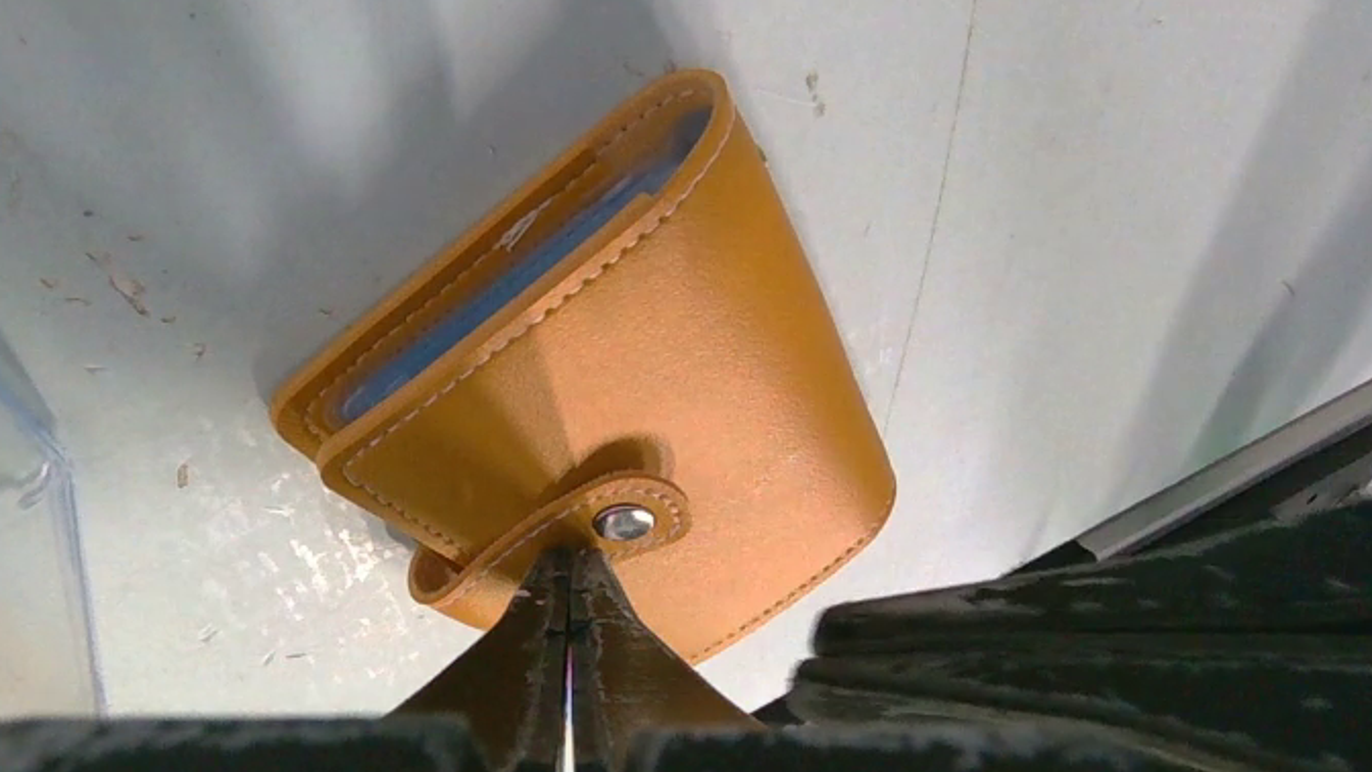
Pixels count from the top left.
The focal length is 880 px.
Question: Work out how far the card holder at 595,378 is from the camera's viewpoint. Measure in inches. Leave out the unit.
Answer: 4.9

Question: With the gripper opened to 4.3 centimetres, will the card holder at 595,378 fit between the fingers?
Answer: no

